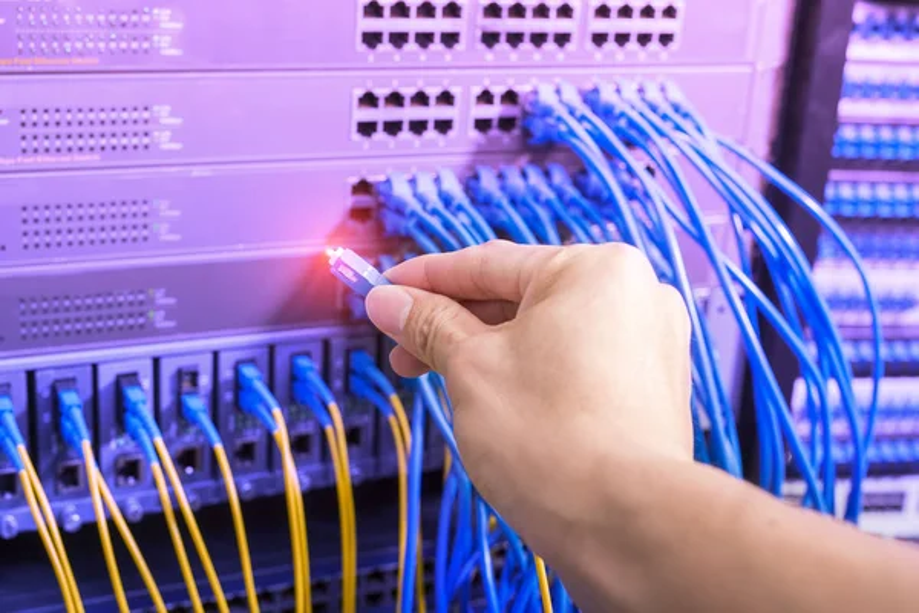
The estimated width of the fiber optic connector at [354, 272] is 1.0 centimetres.
